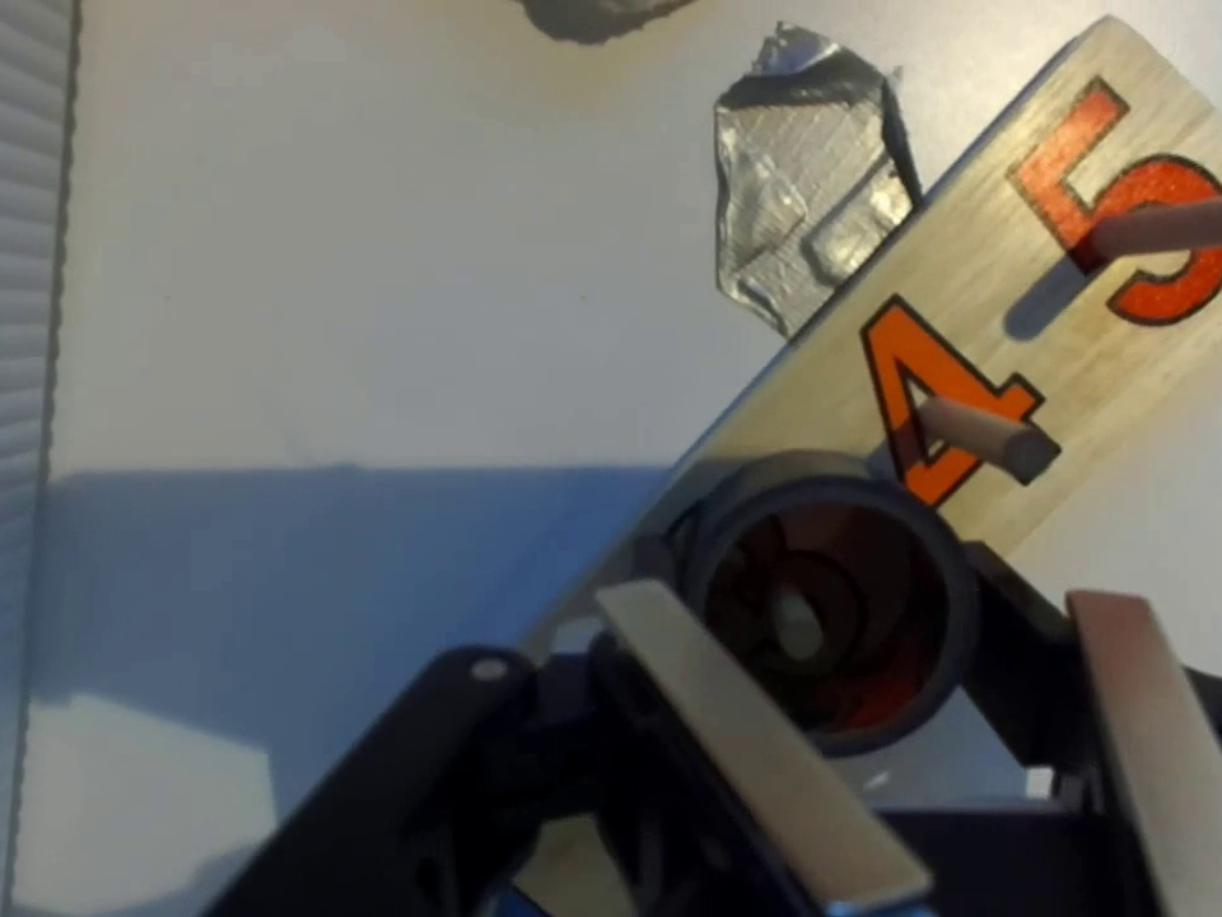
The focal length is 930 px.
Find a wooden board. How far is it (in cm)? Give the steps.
Pixel: (1111, 142)
Opposite edges: (867, 265), (1090, 473)
Size in the image = sqrt((1090 - 867)^2 + (473 - 265)^2) = 305 px
Real size ≈ 5.5 cm
Distance from the camera = focal length * real size / size in the image = 930 * 5.5 / 305 = 16.8 cm
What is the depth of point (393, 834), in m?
0.084
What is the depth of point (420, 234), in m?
0.174
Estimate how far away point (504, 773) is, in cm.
10.7
